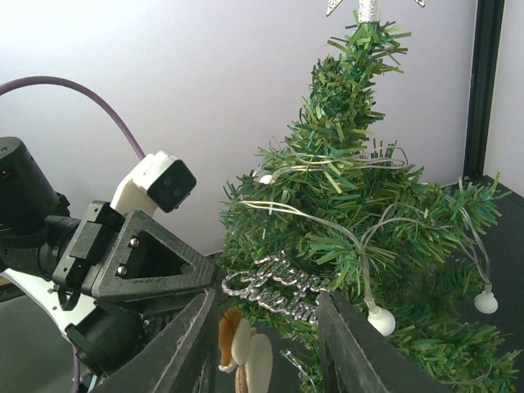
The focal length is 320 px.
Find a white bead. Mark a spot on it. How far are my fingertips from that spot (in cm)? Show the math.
Where the fingertips would meet: pixel (268, 309), depth ≈ 9.6 cm
White bead: pixel (486, 303), depth ≈ 25.3 cm
Ahead = object depth − fingertip depth = 25.3 − 9.6 = 15.7 cm
Right of the fingertips ≈ 17.9 cm
Down from the fingertips ≈ 5.1 cm
Total distance = √(ahead² + right² + down²) = √(15.7² + 17.9² + 5.1²) = 24.3 cm
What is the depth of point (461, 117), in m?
0.693
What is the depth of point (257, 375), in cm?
34.9
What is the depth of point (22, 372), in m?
0.589
